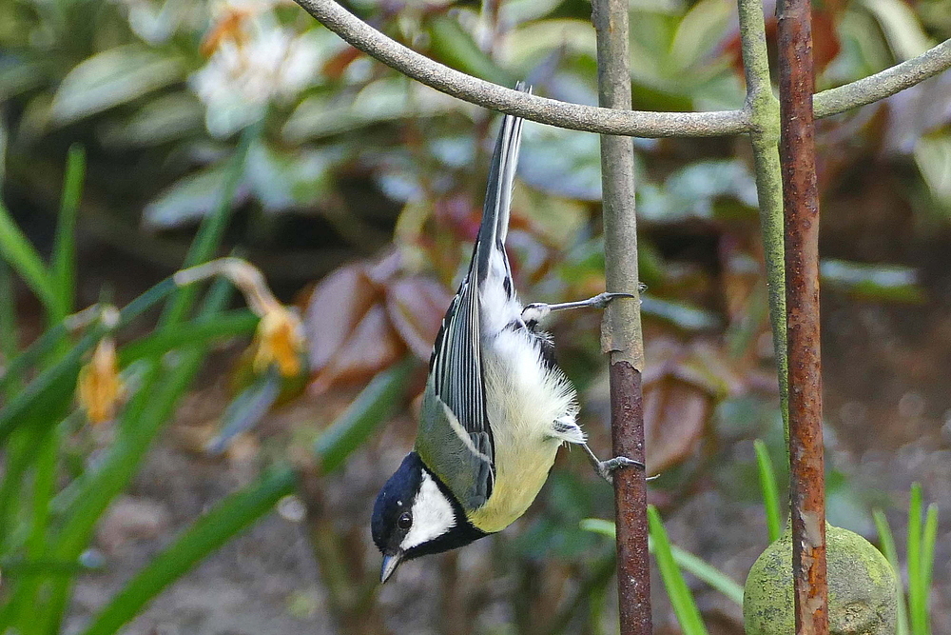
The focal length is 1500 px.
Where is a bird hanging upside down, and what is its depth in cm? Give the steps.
Pixel: (485, 404)
Opposite edges: (451, 548), (523, 88)
Apparent size = sqrt((523 - 451)^2 + (548 - 88)^2) = 466 px
True size ≈ 12.6 cm
Distance = focal length * true size / apparent size = 1500 * 12.6 / 466 = 40.6 cm
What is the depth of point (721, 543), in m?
0.592
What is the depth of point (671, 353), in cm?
41.0
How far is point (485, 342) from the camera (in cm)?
41.1
